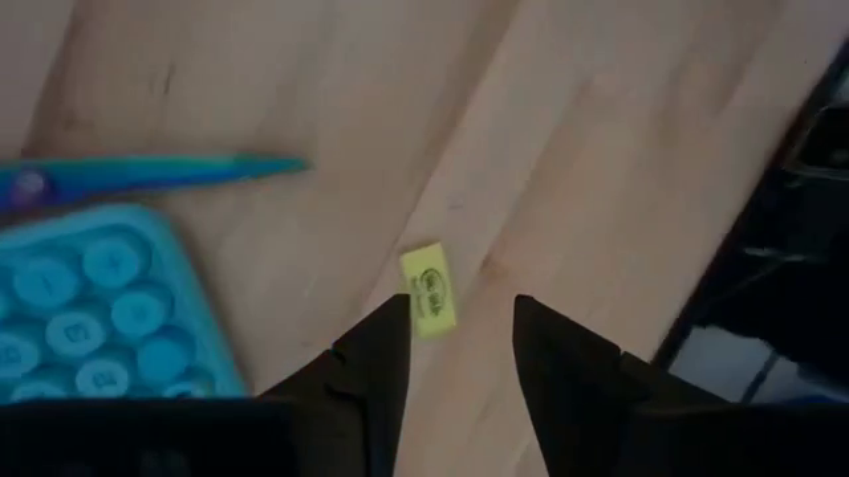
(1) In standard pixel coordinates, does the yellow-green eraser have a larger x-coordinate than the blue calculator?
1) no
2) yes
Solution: 2
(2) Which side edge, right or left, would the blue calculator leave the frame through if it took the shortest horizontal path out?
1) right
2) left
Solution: 2
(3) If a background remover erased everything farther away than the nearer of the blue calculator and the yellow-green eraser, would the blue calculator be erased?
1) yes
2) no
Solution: 2
